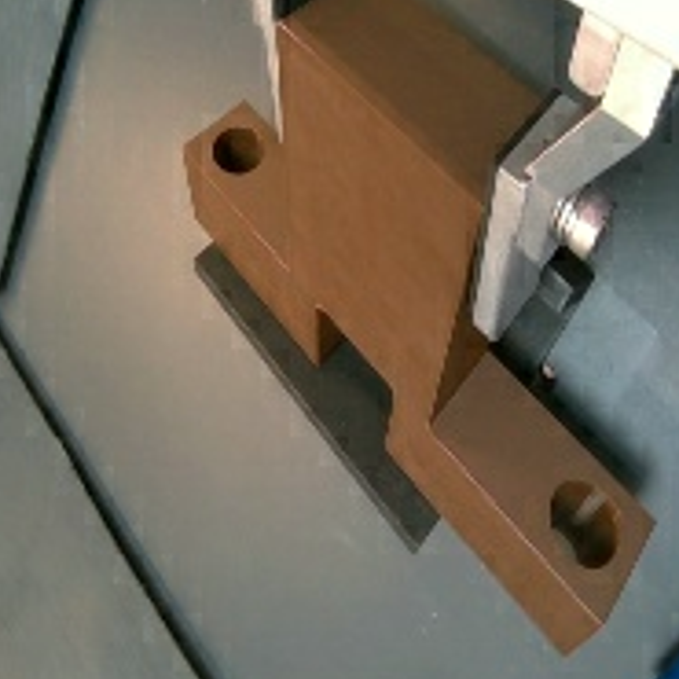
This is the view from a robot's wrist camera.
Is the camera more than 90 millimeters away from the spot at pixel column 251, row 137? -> yes
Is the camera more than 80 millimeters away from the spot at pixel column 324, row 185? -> yes
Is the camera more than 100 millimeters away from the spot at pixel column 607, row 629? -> yes
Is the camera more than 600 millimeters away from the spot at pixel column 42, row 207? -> no
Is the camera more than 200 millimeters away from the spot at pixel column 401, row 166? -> no
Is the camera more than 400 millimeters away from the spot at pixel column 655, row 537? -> no
